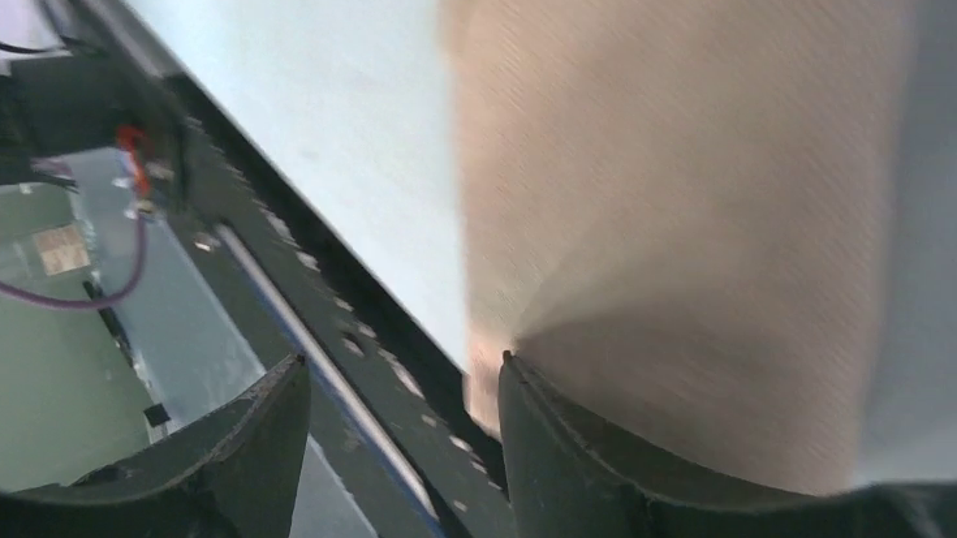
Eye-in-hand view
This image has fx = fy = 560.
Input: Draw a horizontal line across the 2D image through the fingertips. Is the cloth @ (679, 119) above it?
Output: yes
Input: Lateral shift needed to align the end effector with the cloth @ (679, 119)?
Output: right by 5.6 cm
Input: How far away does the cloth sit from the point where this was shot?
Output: 11.3 cm
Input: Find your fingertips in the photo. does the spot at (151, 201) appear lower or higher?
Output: higher
